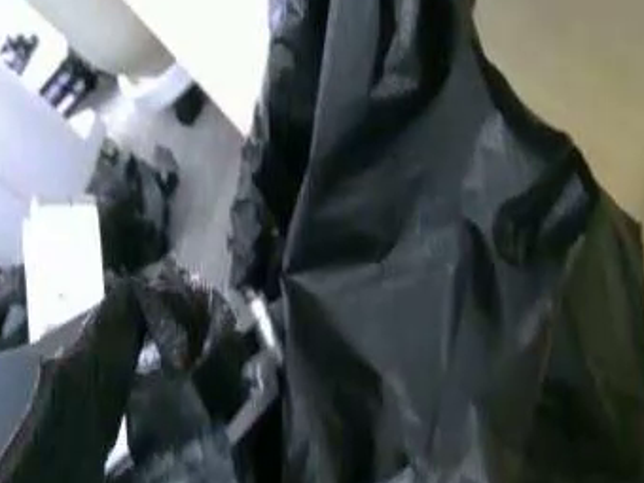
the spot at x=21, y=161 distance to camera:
118.4 cm
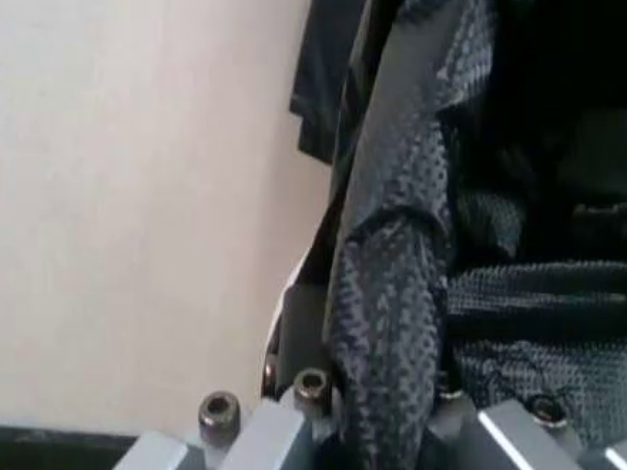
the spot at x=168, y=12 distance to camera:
30.8 cm
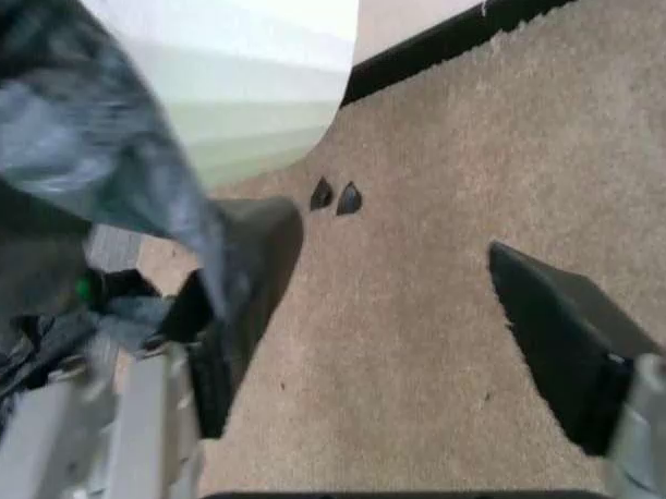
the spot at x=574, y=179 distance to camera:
43.0 cm
